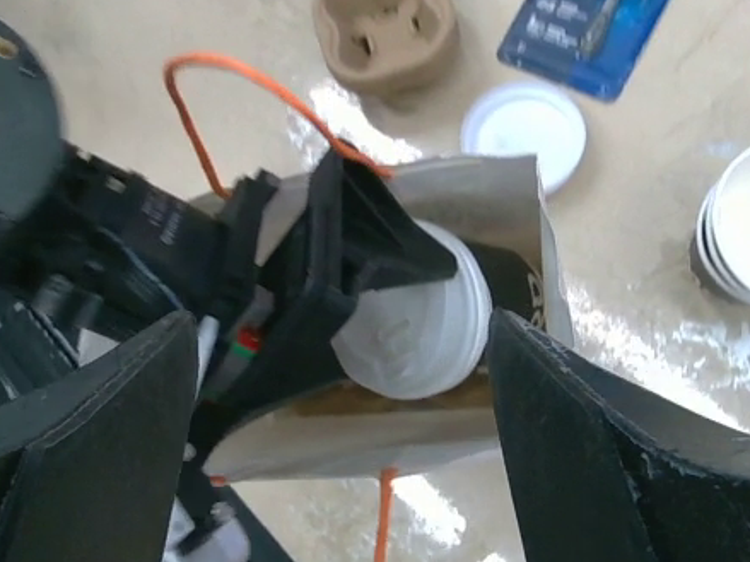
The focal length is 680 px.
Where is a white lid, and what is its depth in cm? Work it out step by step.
Pixel: (521, 118)
Endpoints: (475, 104), (581, 155)
Apparent size = √((581 − 475)² + (155 − 104)²) = 118 px
Physical size ≈ 9.0 cm
Depth = focal length × physical size ÷ apparent size = 680 × 9.0 ÷ 118 = 51.9 cm
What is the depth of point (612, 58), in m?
0.52
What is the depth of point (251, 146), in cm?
61.0
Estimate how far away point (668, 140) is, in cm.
50.4
